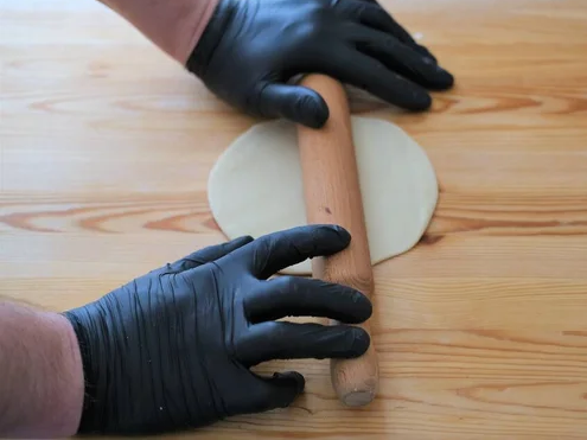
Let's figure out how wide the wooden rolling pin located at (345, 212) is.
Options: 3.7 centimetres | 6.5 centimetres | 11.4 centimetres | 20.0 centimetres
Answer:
3.7 centimetres
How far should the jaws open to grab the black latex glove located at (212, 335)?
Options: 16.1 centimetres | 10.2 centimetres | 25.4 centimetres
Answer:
10.2 centimetres
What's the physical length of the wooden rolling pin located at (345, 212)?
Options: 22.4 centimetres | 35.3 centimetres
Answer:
22.4 centimetres
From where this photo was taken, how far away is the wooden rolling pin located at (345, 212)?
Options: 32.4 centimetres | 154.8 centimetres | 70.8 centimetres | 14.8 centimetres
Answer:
70.8 centimetres
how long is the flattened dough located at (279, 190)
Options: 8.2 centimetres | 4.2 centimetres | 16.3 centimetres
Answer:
16.3 centimetres
